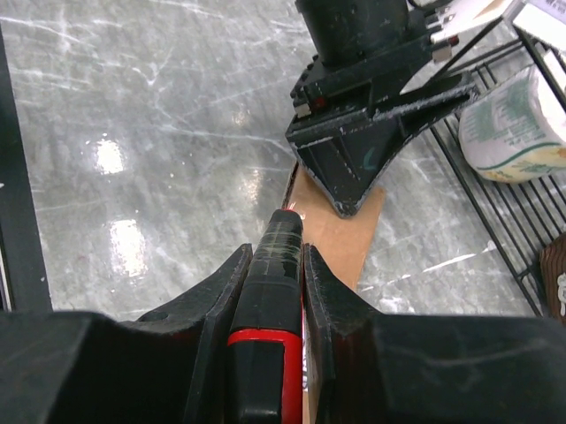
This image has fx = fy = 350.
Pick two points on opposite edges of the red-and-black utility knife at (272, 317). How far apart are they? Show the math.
True size ≈ 1.8 cm
Edges: (234, 317), (301, 317)
Size in the image = 301 - 234 = 67 px
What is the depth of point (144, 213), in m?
0.310
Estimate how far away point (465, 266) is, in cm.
35.4
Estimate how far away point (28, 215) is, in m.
0.295
